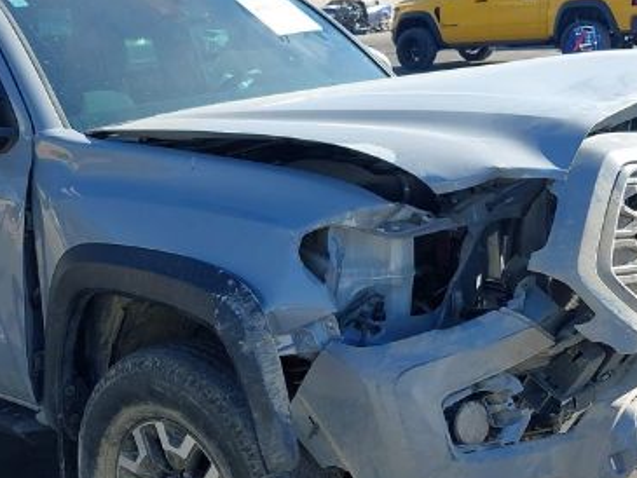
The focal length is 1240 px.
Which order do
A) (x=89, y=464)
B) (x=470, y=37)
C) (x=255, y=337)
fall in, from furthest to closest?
(x=470, y=37) > (x=89, y=464) > (x=255, y=337)

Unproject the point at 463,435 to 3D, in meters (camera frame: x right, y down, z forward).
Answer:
(0.36, 0.49, 3.15)

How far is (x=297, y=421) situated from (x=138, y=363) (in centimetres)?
58

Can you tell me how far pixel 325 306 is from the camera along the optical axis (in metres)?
3.18

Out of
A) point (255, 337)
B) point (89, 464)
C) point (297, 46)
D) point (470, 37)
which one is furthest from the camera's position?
point (470, 37)

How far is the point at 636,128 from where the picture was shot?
4.22 m

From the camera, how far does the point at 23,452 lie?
5.36 m

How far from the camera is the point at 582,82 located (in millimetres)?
3895

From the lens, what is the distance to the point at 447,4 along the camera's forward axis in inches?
997

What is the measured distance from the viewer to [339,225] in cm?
326

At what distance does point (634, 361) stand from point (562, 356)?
0.20 meters

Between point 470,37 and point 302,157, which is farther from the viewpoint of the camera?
point 470,37

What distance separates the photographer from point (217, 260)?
3.32 meters

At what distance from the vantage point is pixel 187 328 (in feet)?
12.3

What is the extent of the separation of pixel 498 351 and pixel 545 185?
488 mm

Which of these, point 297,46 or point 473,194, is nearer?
point 473,194

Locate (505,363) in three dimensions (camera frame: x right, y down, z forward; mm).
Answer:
(459, 312, 3160)

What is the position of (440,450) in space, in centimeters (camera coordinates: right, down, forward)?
(30, 52, 309)

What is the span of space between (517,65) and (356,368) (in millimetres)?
1786

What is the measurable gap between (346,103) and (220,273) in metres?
0.86

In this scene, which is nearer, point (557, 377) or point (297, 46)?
point (557, 377)

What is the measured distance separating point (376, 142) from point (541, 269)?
1.77 feet

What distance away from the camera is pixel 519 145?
333 cm
